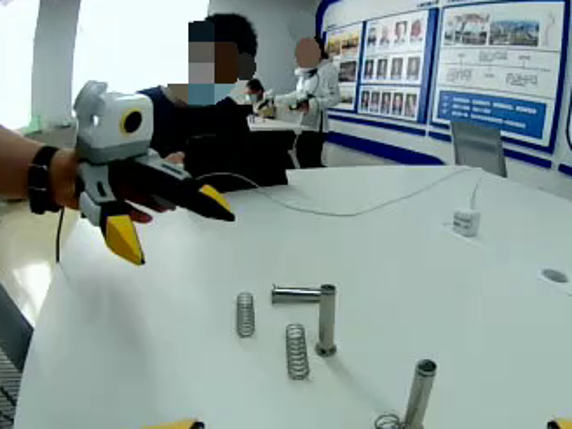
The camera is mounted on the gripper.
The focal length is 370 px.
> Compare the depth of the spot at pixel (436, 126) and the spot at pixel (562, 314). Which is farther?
The spot at pixel (436, 126)
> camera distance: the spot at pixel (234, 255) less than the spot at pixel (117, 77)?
Yes
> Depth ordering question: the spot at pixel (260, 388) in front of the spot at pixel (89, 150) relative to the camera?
Yes
